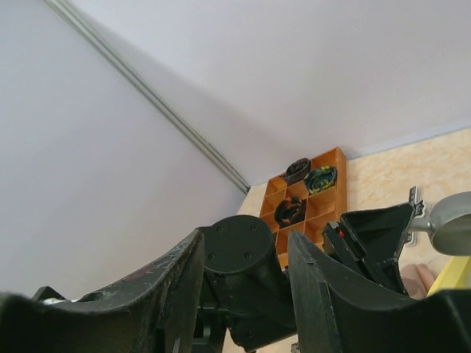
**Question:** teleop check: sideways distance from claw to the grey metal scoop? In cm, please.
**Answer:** 20.5cm right, roughly.

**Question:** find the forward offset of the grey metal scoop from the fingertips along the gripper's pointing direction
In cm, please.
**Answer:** Around 8.5cm to go.

